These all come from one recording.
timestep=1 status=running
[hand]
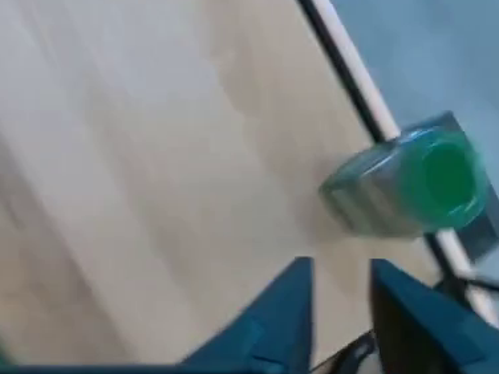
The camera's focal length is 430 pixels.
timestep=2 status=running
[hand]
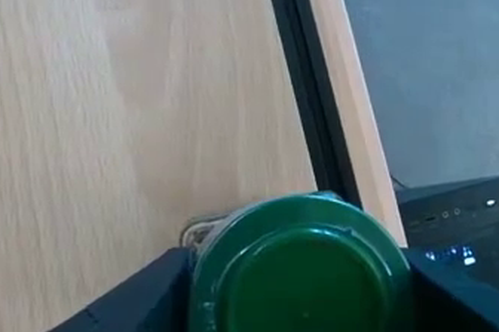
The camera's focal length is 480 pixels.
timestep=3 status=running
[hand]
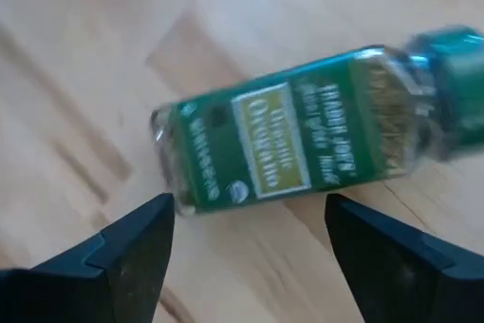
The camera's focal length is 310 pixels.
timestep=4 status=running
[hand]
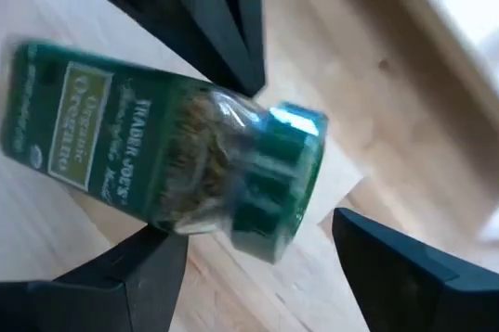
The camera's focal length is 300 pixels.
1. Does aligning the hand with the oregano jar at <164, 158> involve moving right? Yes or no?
no
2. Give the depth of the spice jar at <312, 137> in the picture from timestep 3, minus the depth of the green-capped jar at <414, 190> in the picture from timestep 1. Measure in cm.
-7.9 centimetres
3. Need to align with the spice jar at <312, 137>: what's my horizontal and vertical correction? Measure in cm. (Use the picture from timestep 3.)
right 1.8 centimetres, then up 2.6 centimetres
